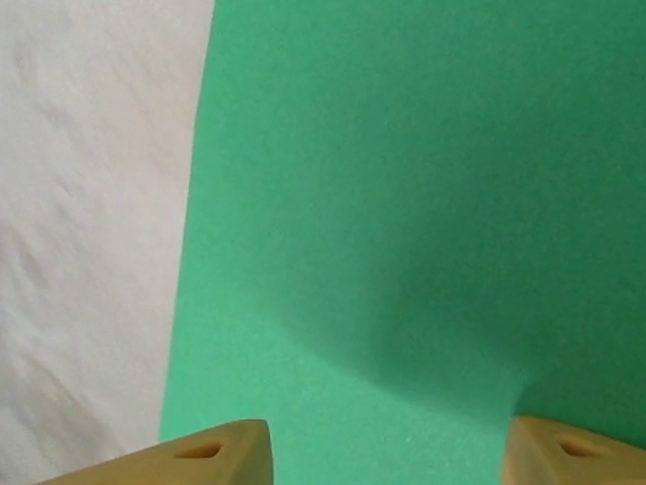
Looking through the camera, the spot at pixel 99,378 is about 17.1cm away.
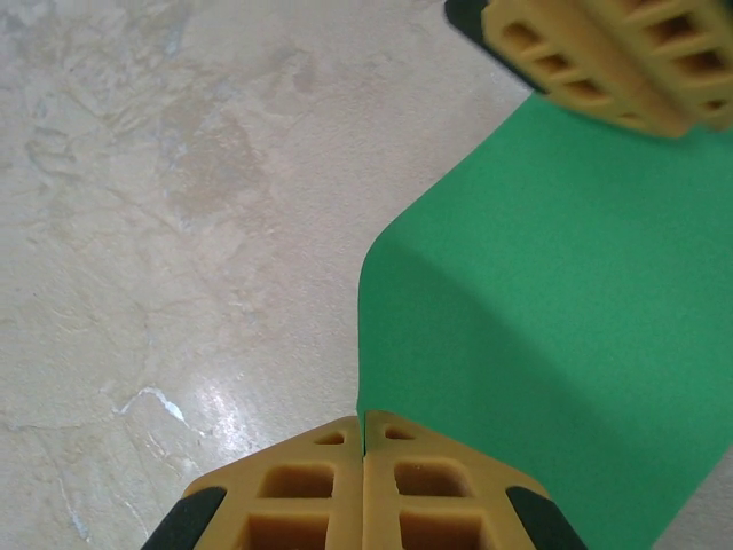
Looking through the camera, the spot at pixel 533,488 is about 6.4cm away.
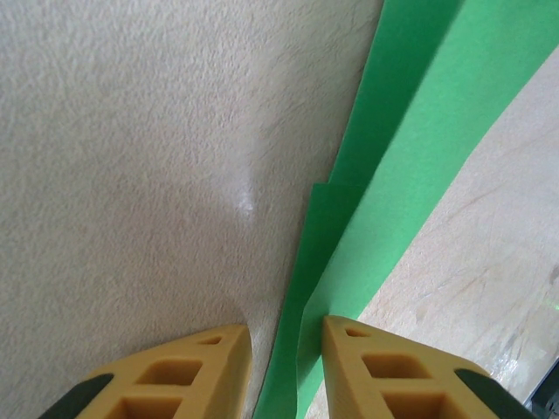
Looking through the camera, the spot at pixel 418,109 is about 8.8cm away.
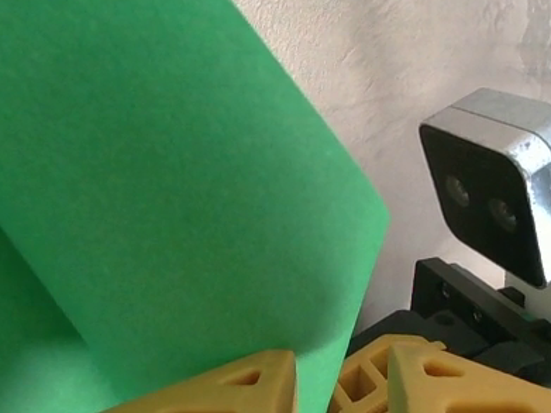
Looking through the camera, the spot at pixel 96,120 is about 8.2cm away.
